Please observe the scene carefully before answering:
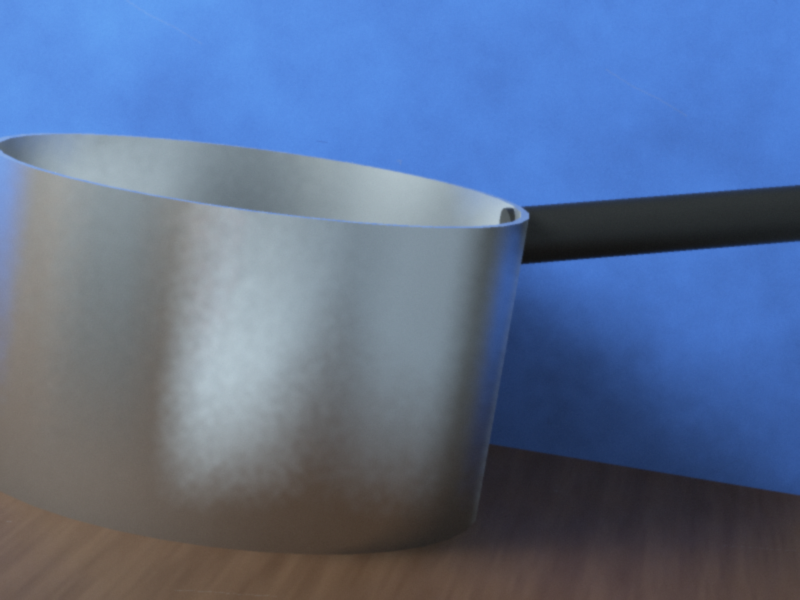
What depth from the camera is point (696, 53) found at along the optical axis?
0.945 metres

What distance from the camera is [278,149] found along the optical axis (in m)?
0.974

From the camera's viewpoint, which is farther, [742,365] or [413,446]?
[742,365]

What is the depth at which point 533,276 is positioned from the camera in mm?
967

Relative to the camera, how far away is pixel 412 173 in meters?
0.968

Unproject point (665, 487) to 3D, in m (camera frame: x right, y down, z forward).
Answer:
(0.110, 0.078, 0.945)

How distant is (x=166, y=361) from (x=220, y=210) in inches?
2.14

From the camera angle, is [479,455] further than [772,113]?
No

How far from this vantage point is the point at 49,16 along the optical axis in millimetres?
979

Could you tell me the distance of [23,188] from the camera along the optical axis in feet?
2.558

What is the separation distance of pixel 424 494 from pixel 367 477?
29mm

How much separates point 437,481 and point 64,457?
5.13 inches

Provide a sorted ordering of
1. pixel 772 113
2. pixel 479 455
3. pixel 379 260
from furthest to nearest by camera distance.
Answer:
pixel 772 113, pixel 479 455, pixel 379 260

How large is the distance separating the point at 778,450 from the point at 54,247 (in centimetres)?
34.9

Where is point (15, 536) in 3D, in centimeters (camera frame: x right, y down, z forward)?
(-12.6, 7.8, 74.5)

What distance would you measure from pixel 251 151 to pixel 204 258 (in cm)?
19.5

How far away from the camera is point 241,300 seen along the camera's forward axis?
0.748 m

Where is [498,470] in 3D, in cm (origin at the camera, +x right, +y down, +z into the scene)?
(4.0, 7.0, 93.3)

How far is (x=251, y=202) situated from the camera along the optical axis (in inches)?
36.97

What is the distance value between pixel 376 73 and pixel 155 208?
0.237 m

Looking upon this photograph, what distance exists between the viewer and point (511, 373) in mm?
975

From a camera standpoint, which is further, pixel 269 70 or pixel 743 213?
pixel 269 70

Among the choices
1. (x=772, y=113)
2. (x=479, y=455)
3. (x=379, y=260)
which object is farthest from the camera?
(x=772, y=113)
